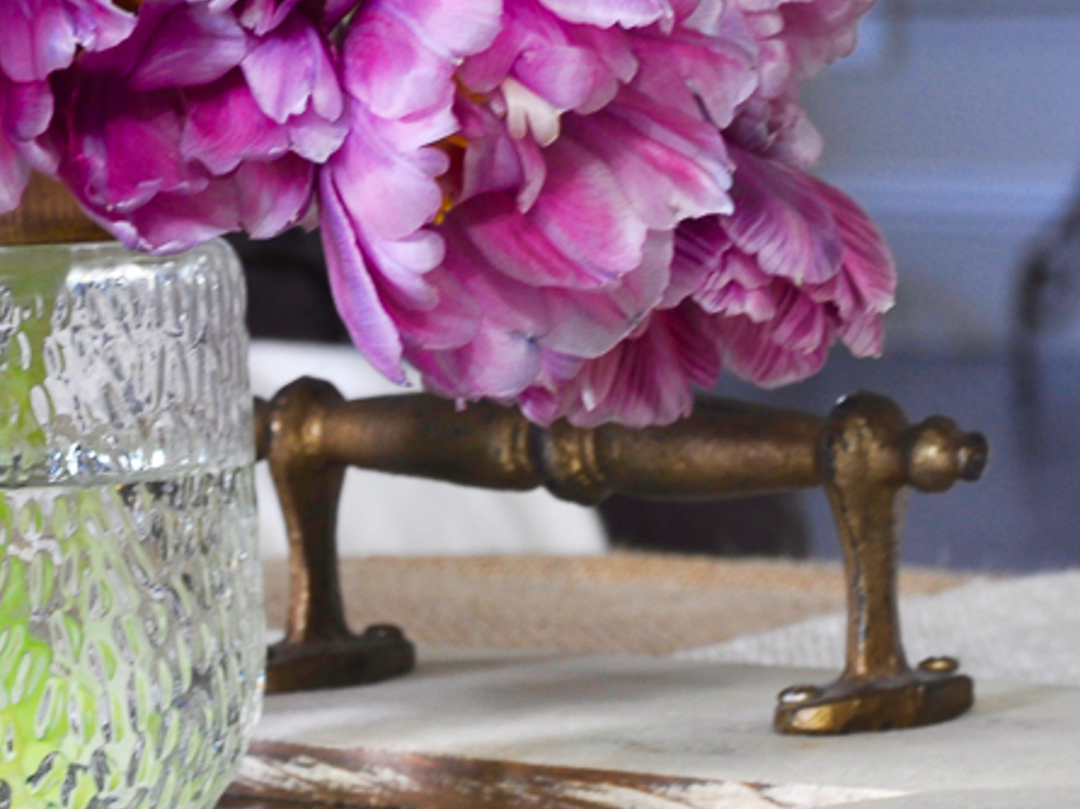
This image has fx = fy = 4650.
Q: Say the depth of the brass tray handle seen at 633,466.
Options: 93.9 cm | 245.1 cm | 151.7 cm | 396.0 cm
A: 93.9 cm
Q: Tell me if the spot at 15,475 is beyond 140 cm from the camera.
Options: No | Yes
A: No
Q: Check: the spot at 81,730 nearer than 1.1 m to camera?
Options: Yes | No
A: Yes
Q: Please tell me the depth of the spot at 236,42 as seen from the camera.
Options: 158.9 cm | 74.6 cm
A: 74.6 cm
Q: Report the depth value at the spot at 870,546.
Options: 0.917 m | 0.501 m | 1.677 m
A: 0.917 m
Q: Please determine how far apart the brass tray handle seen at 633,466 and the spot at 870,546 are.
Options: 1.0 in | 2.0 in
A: 2.0 in
